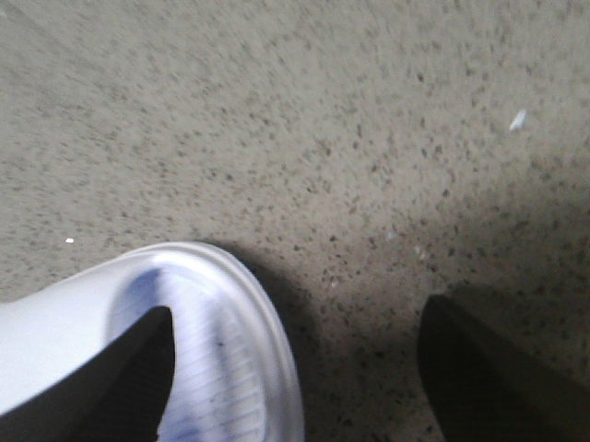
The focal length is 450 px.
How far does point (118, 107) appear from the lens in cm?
23.3

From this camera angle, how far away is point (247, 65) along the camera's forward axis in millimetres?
204

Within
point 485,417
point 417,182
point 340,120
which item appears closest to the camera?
point 485,417

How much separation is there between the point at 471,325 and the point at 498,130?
0.077 meters

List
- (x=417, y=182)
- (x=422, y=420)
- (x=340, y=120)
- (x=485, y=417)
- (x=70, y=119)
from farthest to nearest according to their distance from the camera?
(x=70, y=119), (x=340, y=120), (x=417, y=182), (x=422, y=420), (x=485, y=417)

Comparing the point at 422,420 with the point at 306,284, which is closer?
the point at 422,420

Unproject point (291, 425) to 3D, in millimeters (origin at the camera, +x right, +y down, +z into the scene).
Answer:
(-2, 56, 118)

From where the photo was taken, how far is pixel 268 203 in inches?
6.88

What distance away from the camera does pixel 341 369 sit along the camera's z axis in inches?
5.61

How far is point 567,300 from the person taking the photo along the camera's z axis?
0.124m

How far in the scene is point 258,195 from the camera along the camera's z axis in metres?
0.178

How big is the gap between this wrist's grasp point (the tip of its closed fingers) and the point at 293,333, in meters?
0.037

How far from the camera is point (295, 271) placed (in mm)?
160

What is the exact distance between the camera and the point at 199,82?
0.214 meters

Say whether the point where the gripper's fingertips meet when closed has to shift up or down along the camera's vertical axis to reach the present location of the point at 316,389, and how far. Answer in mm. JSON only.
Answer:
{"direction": "down", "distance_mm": 25}

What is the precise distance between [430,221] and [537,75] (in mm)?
58

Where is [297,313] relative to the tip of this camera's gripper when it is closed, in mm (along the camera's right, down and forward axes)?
(-1, 3, 37)

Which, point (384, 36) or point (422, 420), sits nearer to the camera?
point (422, 420)

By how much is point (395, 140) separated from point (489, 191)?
0.120 feet

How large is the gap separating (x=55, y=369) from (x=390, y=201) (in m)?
0.116

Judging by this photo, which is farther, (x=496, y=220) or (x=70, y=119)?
(x=70, y=119)

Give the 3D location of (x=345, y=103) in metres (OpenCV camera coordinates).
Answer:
(0.018, -0.042, 0.175)

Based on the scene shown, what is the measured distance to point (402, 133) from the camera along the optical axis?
0.527ft

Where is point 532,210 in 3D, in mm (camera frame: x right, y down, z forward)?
(69, 0, 135)

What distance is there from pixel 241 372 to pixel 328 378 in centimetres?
2.8

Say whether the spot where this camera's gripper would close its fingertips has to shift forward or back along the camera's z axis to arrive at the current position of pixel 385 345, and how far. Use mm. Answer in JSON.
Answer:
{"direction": "forward", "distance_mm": 22}

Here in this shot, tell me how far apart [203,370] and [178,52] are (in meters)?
0.158
